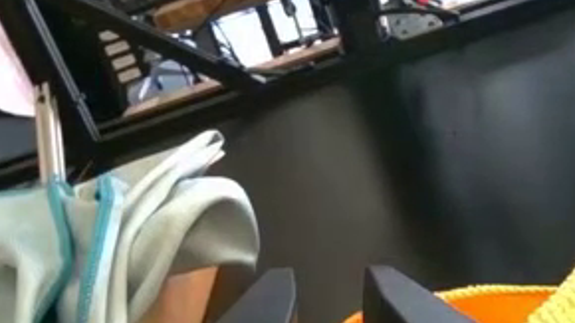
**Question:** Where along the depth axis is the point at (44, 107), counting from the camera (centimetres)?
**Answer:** 74.3 cm.

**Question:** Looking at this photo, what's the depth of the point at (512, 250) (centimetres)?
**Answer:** 36.5 cm.

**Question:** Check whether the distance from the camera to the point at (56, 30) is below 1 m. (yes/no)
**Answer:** Yes.

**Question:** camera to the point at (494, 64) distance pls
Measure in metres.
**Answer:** 0.629 m.

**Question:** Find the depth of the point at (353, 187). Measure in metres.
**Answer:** 0.503 m.

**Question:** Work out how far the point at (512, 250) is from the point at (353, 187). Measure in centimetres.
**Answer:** 16.0 cm.

